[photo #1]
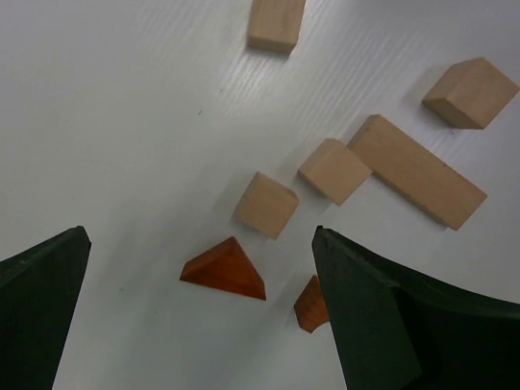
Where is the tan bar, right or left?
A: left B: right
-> B
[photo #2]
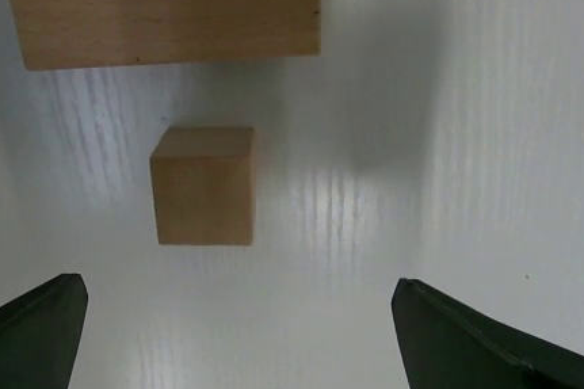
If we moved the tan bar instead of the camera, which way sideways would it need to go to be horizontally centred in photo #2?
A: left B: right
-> B
